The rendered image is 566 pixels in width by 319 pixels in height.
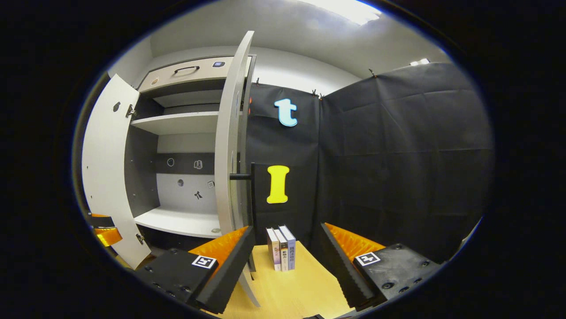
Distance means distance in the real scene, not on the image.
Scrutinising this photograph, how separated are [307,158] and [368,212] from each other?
607 mm

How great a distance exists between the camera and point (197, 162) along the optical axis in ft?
1.910

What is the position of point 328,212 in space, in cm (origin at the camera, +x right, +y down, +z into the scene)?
(33.4, 42.2, 95.6)

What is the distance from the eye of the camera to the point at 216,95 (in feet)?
1.661

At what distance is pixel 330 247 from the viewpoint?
9.7cm

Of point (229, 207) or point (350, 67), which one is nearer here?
point (229, 207)

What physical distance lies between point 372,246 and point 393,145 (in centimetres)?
73.4

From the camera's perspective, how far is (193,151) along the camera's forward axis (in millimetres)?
575

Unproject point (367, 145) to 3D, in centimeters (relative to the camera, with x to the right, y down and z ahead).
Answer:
(49.5, -11.5, 72.4)

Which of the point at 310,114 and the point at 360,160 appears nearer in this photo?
the point at 360,160

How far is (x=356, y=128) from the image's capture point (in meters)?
0.794

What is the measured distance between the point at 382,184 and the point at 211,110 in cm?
101.0

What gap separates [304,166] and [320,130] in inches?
14.33

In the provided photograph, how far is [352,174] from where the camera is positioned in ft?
2.664

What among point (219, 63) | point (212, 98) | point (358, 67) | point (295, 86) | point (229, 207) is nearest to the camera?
point (229, 207)

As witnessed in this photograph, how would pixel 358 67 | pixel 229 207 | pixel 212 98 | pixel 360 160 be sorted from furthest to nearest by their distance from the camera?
pixel 358 67 → pixel 360 160 → pixel 212 98 → pixel 229 207

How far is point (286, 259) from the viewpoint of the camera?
1.521 feet

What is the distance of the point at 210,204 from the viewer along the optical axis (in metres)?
0.596

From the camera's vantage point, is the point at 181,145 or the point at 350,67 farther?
the point at 350,67

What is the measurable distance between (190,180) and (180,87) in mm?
482

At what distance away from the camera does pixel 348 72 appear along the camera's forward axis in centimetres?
138.2

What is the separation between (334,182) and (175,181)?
3.236ft

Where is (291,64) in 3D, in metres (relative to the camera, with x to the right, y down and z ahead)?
(0.078, -1.155, 1.115)
